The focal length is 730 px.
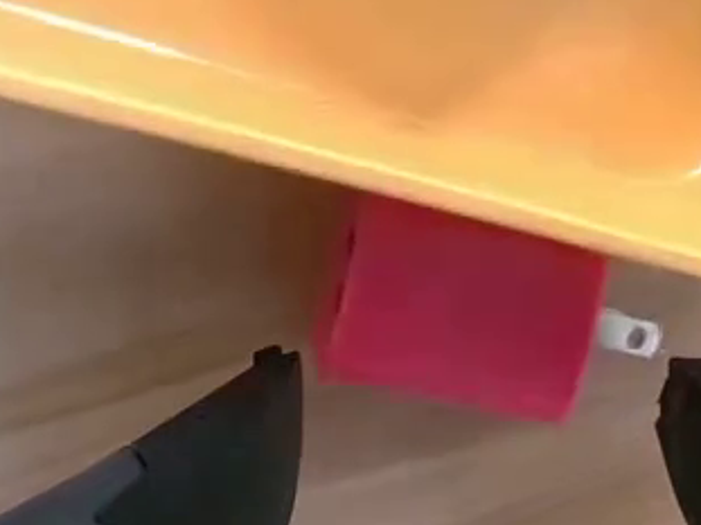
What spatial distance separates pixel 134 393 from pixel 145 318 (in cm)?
1.4

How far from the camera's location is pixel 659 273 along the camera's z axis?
5.70 inches

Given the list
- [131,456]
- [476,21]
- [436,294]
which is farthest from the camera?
[476,21]

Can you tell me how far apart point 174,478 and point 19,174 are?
78 millimetres

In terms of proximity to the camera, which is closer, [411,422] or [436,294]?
[436,294]

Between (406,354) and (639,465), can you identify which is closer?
(406,354)

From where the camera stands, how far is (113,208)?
0.129 metres

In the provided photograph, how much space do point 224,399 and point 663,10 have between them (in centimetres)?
11.2

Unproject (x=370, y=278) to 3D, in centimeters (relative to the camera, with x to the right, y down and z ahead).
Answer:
(0.3, 0.2, 11.1)

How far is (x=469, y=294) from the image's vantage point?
0.111 meters

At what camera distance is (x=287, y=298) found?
0.135m

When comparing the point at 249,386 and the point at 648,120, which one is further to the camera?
the point at 648,120

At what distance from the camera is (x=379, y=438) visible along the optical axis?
0.141 m

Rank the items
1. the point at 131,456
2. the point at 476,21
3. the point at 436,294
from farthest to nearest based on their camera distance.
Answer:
the point at 476,21, the point at 436,294, the point at 131,456

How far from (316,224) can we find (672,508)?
0.321ft

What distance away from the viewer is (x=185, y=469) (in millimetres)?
71

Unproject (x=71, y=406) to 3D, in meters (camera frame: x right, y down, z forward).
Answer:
(-0.048, 0.025, 0.133)

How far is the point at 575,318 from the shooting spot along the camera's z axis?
113 millimetres

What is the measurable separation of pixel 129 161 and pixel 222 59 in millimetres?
24

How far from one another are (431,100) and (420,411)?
0.059 metres

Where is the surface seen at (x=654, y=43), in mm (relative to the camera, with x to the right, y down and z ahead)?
(60, -43, 138)

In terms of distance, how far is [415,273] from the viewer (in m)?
0.111

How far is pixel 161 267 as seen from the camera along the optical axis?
0.132 metres
